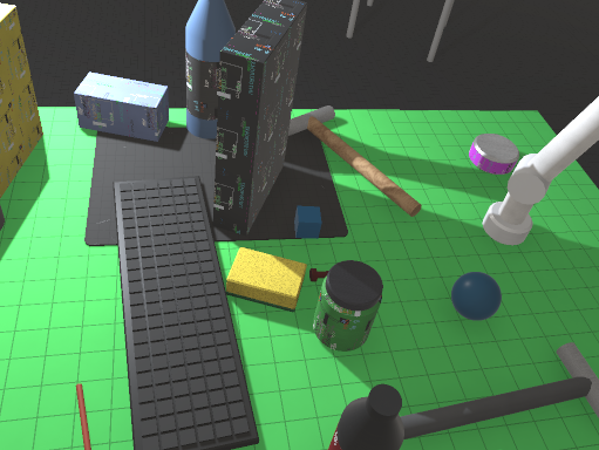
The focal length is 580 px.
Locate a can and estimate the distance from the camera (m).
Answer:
(494,154), 1.034 m

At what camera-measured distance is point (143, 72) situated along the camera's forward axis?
87.12 inches

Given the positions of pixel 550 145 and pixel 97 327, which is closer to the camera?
pixel 97 327

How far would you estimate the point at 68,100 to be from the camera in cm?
203.1

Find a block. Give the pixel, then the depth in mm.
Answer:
(307, 222), 850 mm

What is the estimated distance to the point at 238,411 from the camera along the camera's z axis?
65.4cm

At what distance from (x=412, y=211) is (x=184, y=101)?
4.602ft

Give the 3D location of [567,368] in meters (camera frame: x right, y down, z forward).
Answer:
(0.352, 0.188, 0.763)

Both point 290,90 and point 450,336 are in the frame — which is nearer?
point 450,336

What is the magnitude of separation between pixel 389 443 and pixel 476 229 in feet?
1.640

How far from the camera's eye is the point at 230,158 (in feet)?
2.517

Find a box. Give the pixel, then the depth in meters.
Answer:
(256, 109), 0.702 meters

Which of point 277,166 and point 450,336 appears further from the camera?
point 277,166

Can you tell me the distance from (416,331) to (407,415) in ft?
0.452

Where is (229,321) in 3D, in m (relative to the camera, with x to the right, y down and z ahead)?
(-0.088, 0.121, 0.738)

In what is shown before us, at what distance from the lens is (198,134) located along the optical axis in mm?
1002

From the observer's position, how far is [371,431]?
20.55 inches

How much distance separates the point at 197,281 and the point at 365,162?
0.368 metres

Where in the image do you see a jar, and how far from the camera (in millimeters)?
[347,305], 680 millimeters

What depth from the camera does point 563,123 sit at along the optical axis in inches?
92.89

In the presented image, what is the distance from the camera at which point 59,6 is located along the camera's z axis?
247.0cm
